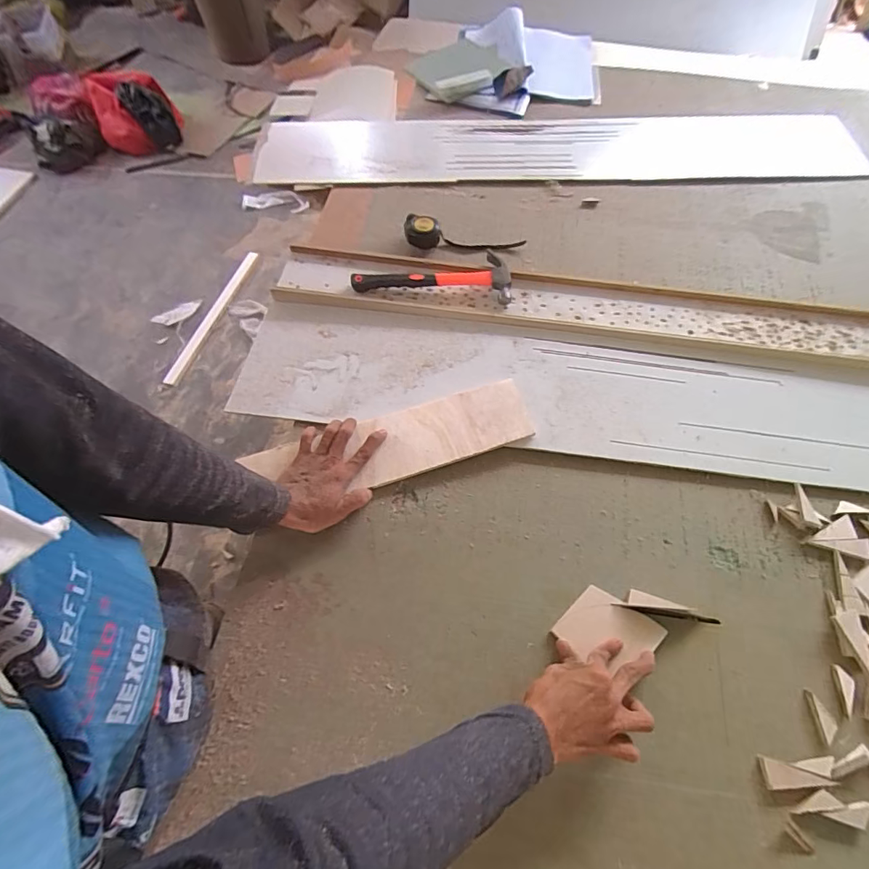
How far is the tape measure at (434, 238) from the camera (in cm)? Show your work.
Opposite edges: (404, 219), (524, 246)
True span across the view ≈ 22.5 cm
Apparent span = √((524 − 404)² + (246 − 219)²) = 123 px
Focal length ≈ 460 px
Depth = focal length × true span / apparent span = 460 × 22.5 / 123 = 84.1 cm
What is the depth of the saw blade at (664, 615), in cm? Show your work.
Opposite edges: (624, 608), (716, 618)
True span across the view ≈ 11.4 cm
Apparent span = √((716 − 624)² + (618 − 608)²) = 93 px
Depth = focal length × true span / apparent span = 460 × 11.4 / 93 = 56.4 cm
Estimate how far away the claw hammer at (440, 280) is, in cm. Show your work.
Opposite edges: (352, 273), (511, 284)
True span across the view ≈ 27.3 cm
Apparent span = √((511 − 352)² + (284 − 273)²) = 159 px
Depth = focal length × true span / apparent span = 460 × 27.3 / 159 = 79.0 cm
